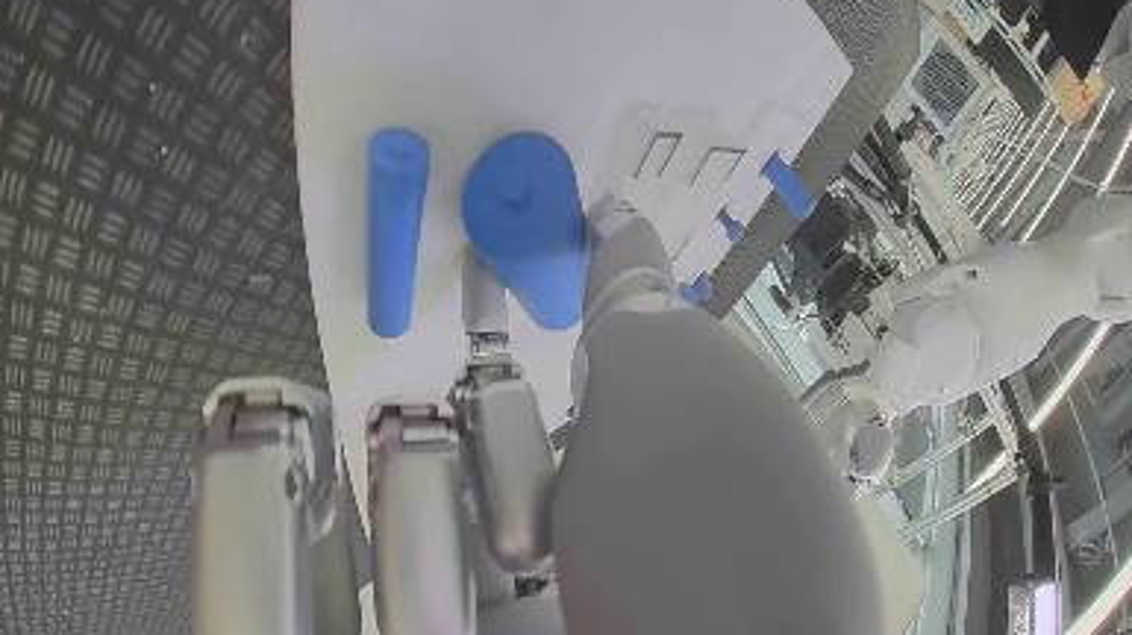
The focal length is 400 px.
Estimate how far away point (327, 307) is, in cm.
10.8
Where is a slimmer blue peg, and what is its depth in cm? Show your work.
Position in the image: (398, 227)
Opposite edges: (398, 127), (398, 336)
Apparent span = 336 - 127 = 209 px
True span ≈ 4.8 cm
Distance from the camera = focal length * true span / apparent span = 400 * 4.8 / 209 = 9.2 cm
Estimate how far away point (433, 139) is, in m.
0.094
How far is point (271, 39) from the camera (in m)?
0.053
